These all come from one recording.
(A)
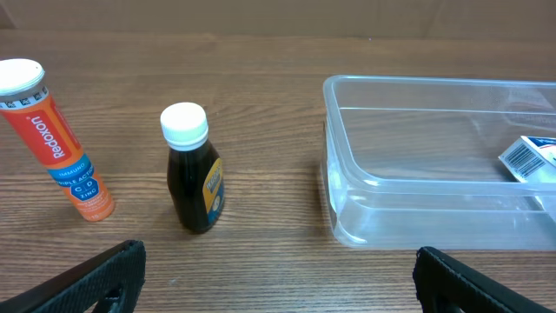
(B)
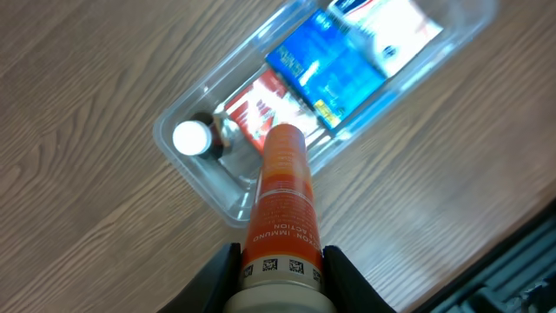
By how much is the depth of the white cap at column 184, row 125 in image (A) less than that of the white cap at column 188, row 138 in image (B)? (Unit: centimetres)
6.1 cm.

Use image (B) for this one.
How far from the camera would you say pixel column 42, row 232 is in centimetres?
36.4 cm.

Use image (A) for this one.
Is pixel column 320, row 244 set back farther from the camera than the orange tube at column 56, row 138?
Yes.

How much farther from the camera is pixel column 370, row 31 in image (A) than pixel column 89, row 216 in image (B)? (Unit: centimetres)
21.8 cm.

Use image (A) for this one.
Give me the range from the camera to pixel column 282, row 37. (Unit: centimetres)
56.3 cm.

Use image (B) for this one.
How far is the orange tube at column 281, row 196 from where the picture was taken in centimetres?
10.2 cm.

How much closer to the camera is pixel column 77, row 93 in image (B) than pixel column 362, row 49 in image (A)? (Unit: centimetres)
19.4 cm.

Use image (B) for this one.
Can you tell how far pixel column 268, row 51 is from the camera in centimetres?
34.7 cm.

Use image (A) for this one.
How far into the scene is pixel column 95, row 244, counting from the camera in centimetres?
23.6 cm.

